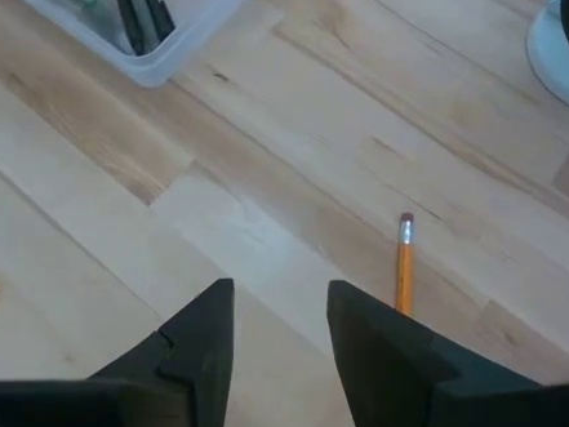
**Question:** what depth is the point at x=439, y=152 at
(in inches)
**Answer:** 11.4

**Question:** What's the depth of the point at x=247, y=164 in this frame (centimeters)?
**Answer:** 27.2

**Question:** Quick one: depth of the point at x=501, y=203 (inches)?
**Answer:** 11.0

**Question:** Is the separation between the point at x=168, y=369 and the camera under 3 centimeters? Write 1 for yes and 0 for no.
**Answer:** 0

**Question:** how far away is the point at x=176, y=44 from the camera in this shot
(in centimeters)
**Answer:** 25.6

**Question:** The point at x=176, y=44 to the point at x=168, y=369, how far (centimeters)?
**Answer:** 23.9

